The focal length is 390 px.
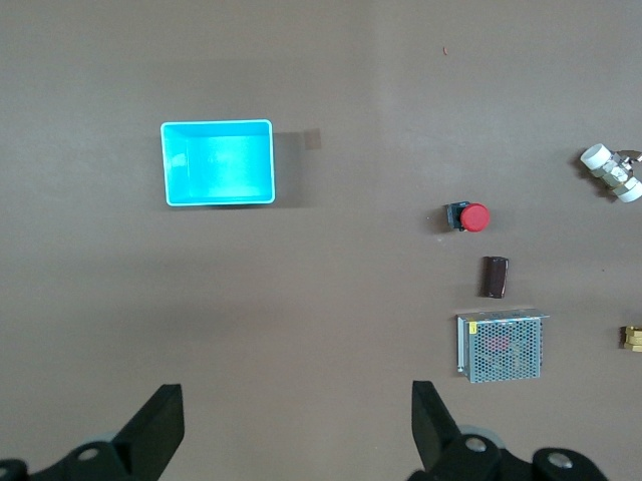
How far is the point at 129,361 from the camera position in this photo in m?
0.612

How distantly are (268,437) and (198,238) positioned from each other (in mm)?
343

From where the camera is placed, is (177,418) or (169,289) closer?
(177,418)

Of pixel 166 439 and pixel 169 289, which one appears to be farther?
pixel 169 289

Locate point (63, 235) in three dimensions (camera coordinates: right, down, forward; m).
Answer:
(-0.395, -0.013, 0.584)

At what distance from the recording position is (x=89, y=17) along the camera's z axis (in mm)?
544

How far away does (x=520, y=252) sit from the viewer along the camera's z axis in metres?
0.600

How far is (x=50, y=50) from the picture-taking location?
1.801 feet

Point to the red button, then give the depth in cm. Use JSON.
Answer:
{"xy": [473, 216], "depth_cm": 51.6}

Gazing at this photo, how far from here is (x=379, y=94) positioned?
0.566m

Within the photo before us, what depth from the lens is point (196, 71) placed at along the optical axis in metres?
0.557

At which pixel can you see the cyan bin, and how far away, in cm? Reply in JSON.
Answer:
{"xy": [218, 163], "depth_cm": 57.8}

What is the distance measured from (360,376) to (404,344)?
8.8 cm

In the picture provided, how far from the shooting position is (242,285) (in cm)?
60.0

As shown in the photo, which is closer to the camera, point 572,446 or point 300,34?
point 300,34

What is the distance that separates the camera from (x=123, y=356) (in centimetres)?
61.1

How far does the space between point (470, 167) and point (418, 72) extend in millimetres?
160

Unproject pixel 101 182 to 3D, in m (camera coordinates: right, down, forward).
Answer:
(-0.331, -0.093, 0.575)

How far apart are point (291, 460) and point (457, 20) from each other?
728 mm
